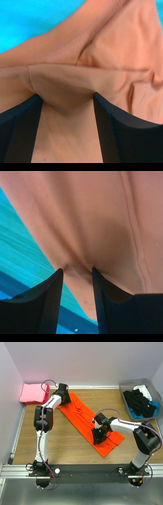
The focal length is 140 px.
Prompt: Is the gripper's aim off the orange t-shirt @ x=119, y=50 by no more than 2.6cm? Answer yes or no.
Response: no

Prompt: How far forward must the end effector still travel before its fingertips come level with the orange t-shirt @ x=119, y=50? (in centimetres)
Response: 3.8

